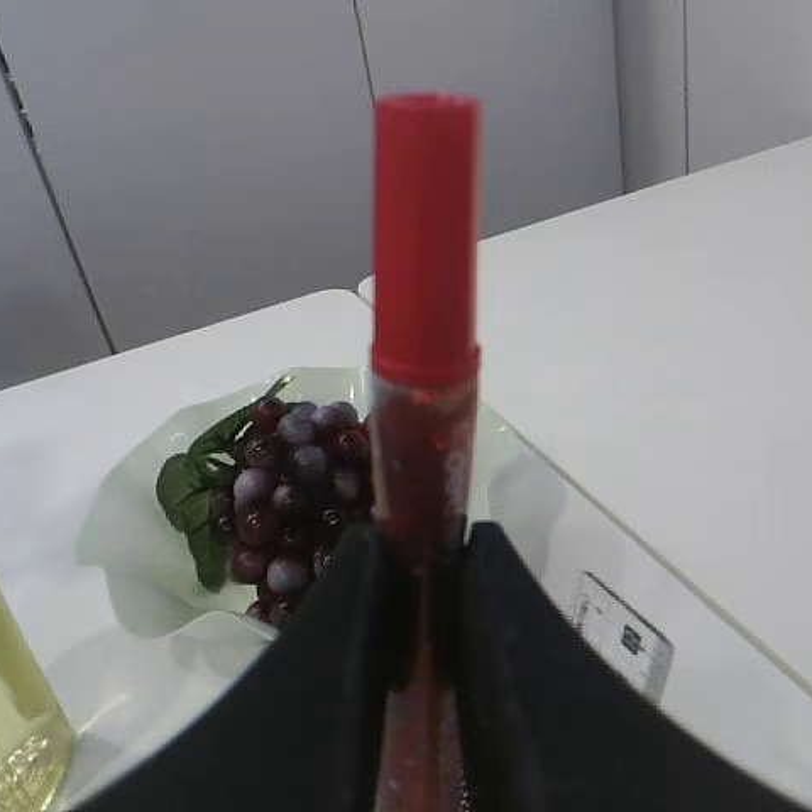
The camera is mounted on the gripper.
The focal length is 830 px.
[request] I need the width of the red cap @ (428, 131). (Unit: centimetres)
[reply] about 1.1 cm
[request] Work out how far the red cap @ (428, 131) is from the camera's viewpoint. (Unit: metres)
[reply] about 0.086 m
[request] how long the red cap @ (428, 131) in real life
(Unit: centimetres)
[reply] about 3.2 cm
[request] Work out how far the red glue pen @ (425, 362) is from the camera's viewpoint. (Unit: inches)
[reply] about 3.7 in
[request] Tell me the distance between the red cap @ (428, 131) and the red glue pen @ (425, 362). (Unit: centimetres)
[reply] about 2.6 cm
